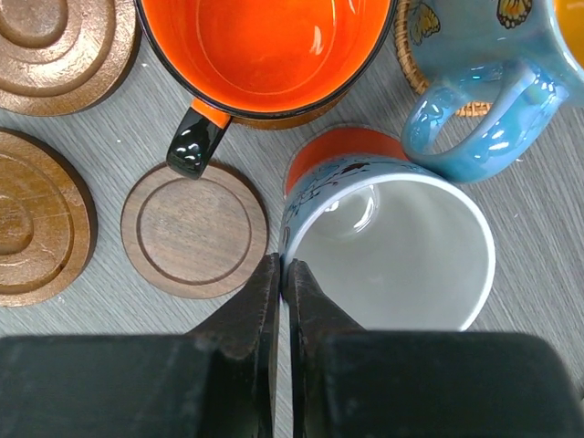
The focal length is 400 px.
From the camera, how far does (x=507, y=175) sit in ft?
0.817

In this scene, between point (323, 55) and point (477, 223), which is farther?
point (323, 55)

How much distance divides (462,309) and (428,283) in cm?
2.2

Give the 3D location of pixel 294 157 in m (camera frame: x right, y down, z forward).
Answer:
(0.001, -0.037, 0.236)

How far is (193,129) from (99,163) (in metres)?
0.111

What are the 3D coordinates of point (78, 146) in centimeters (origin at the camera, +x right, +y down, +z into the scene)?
(-12.4, -4.2, 22.7)

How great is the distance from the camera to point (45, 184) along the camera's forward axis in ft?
0.732

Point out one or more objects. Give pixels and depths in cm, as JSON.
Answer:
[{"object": "white-lined cup", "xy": [386, 246], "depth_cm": 20.8}, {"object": "blue cup", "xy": [486, 82], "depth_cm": 16.2}]

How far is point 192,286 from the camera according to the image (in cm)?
25.0

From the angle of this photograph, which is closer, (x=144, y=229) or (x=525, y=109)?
(x=525, y=109)

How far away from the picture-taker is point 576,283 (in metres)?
0.276

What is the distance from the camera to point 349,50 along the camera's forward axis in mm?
158

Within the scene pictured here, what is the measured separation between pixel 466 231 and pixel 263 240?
127 mm

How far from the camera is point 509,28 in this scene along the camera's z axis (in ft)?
0.406

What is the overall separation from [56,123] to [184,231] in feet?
0.309

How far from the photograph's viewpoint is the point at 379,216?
0.221 meters

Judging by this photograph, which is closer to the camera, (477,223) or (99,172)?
(477,223)

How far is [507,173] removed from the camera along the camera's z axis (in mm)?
249
